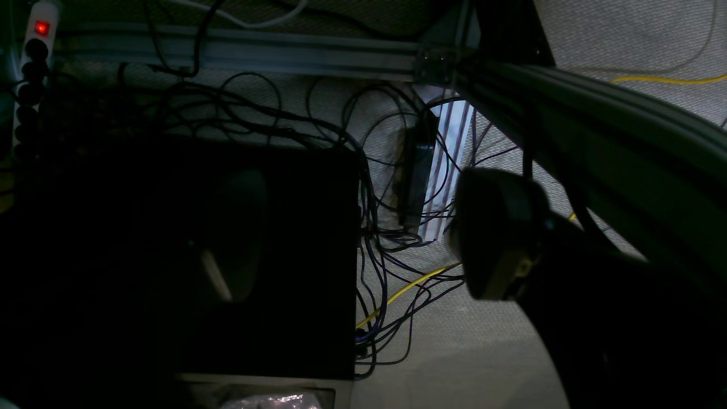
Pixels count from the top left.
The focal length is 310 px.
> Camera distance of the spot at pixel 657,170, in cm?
16
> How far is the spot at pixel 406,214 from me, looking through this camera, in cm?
66
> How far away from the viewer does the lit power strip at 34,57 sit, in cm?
47
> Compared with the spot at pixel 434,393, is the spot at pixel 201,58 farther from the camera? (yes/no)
no
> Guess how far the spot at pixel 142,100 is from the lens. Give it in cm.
59
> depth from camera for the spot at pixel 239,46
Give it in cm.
50
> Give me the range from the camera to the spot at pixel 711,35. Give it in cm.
57
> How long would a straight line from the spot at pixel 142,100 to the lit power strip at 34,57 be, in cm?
15
